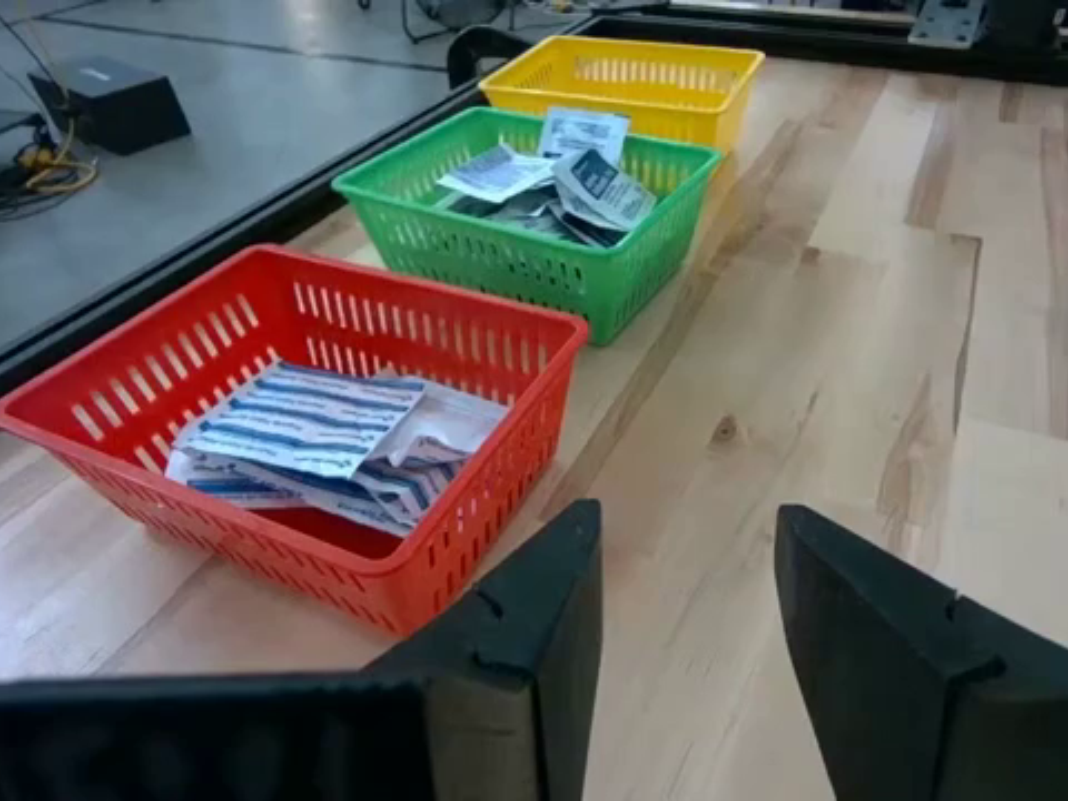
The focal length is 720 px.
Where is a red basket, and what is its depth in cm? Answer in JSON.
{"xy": [294, 308], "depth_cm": 29.4}
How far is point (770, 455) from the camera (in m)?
0.276
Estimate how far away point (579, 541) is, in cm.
9.1
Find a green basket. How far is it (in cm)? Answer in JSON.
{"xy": [441, 245], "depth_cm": 33.2}
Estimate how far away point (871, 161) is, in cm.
47.4
